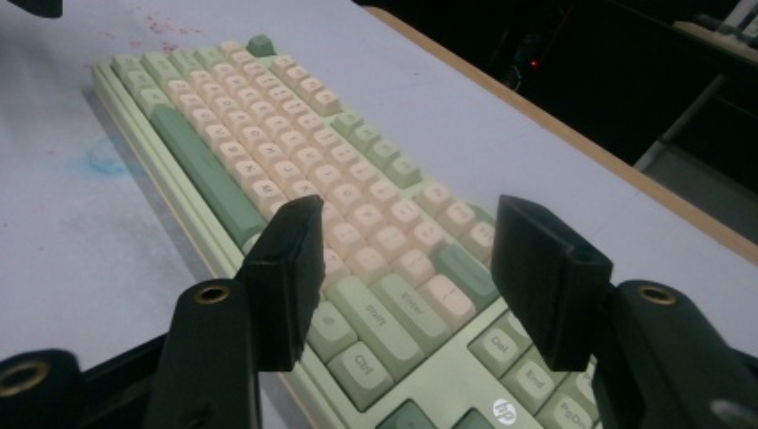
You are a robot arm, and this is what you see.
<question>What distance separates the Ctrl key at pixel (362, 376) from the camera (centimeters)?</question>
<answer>15.0 centimeters</answer>
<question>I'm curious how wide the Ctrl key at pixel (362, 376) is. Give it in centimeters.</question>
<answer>1.6 centimeters</answer>
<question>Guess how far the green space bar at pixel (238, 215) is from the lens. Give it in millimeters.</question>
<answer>193 millimeters</answer>
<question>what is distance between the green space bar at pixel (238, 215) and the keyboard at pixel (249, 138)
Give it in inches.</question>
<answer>2.5 inches</answer>
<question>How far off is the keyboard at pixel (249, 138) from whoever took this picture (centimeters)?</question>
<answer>23.7 centimeters</answer>
